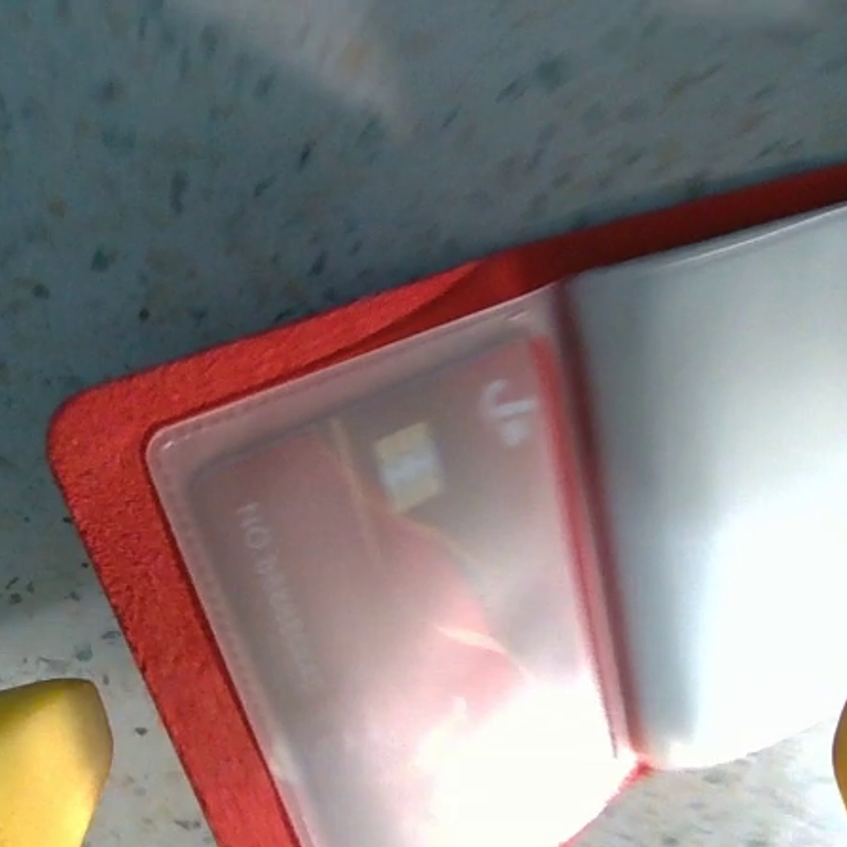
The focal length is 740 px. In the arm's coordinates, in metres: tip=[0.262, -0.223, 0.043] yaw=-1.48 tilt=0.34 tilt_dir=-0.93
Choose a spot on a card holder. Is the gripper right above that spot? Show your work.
Card holder: at (137, 571)
Going straight down, the gripper lands at: (439, 662)
Gap right in the picture: about -0.036 m
Gap up in the picture: about 0.024 m
Picture right, in the arm's axes = (cos(yaw), sin(yaw)) = (cos(-1.48), sin(-1.48)) = (0.091, -0.996)
Picture up, in the arm's axes = (-sin(yaw), cos(yaw)) = (0.996, 0.091)
Move = gap right * picture right + gap up * picture up = -0.036 * (0.091, -0.996) + 0.024 * (0.996, 0.091) = (0.021, 0.038) m
Goal = tip + move = (0.262, -0.223) + (0.021, 0.038) = (0.283, -0.185) m
Distance to move = sqrt(0.021^2 + 0.038^2) = 0.043 m
Lined up (within 0.02 m)? 0.043 >= 0.02, so no
